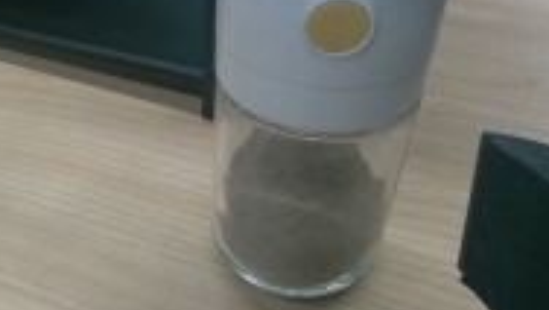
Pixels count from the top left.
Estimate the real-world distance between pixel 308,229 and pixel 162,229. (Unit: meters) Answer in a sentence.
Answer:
distance from pixel 308,229 to pixel 162,229 is roughly 0.070 m
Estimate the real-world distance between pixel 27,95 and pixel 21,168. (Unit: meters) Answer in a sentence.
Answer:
distance from pixel 27,95 to pixel 21,168 is roughly 0.059 m
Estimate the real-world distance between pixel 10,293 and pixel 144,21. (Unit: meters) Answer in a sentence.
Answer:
distance from pixel 10,293 to pixel 144,21 is roughly 0.192 m
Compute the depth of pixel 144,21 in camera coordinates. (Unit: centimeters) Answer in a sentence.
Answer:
The z-distance from the camera to pixel 144,21 is 36.2 cm.
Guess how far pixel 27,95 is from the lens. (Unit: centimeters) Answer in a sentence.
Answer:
The depth of pixel 27,95 is 31.6 cm.
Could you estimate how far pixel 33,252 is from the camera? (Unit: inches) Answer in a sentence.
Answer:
The camera is separated from pixel 33,252 by 9.3 in.
